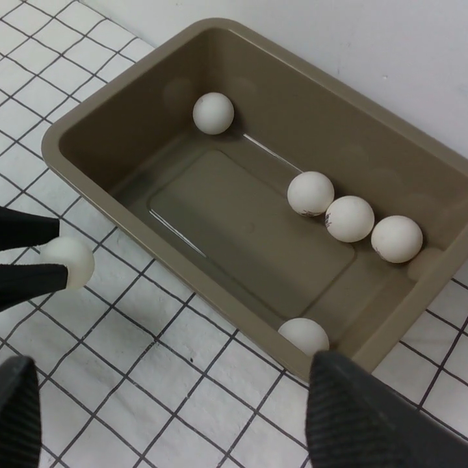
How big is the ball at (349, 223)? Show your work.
Physical size ~ 4.0 cm
Endpoints: (349, 195), (349, 242)
Size in the image = 242 - 195 = 47 px
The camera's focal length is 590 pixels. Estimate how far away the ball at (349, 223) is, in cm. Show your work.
Depth = focal length * physical size / size in the image = 590 * 4.0 / 47 = 50.2 cm
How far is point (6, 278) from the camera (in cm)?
34.6
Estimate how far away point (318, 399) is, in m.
0.11
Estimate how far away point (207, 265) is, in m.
0.52
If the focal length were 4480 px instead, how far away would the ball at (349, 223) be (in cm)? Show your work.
Depth = focal length * physical size / size in the image = 4480 * 4.0 / 47 = 381.3 cm
